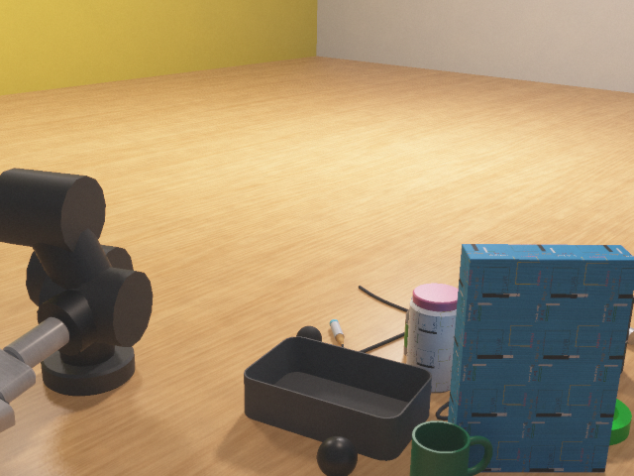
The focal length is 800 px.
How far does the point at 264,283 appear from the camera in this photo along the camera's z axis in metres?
1.575

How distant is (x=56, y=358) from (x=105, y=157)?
141.5cm

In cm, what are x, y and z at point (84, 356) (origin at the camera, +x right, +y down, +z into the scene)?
(-33.9, 17.3, 117.2)

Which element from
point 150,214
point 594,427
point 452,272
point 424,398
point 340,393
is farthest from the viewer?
point 150,214

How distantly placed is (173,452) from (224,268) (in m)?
0.646

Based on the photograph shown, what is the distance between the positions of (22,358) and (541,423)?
638mm

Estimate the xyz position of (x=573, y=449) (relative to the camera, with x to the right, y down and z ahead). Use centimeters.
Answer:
(31.8, 26.3, 99.8)

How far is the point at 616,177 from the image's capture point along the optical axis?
238.3 cm

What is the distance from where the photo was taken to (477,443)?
0.960 meters

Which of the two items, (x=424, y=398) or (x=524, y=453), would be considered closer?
(x=524, y=453)

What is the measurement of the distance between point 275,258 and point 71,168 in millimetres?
968

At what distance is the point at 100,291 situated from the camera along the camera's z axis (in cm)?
104.3

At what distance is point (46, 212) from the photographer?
102.0 cm

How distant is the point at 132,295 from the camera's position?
42.17 inches

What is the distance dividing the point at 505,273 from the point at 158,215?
1215mm

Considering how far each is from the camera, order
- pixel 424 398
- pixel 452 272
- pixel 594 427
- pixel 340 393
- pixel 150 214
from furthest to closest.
pixel 150 214
pixel 452 272
pixel 340 393
pixel 424 398
pixel 594 427

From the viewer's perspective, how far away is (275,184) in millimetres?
2245

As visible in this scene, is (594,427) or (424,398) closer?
(594,427)

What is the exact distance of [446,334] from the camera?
1.150 m

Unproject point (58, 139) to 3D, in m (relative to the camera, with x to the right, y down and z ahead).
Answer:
(-0.882, -0.337, 2.746)

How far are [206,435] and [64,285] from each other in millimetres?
274

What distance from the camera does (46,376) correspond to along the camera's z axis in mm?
1174

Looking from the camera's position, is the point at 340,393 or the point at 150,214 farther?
the point at 150,214
